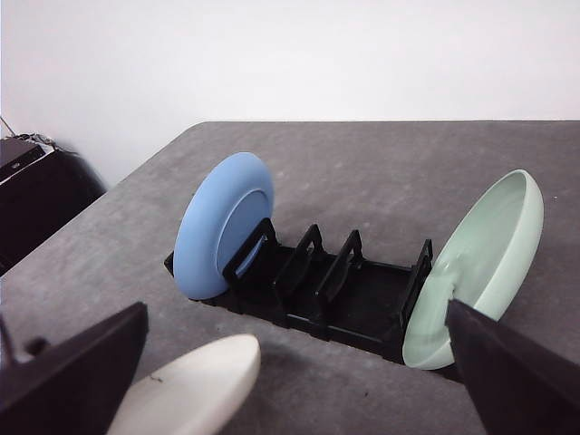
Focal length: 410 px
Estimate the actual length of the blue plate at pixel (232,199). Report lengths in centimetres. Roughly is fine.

Roughly 19 centimetres at its longest.

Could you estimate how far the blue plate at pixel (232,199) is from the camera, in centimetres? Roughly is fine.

47 centimetres.

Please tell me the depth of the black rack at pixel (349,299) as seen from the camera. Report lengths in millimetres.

I'd say 505 millimetres.

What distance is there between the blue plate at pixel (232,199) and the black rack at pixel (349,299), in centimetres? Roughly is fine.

Estimated: 19 centimetres.

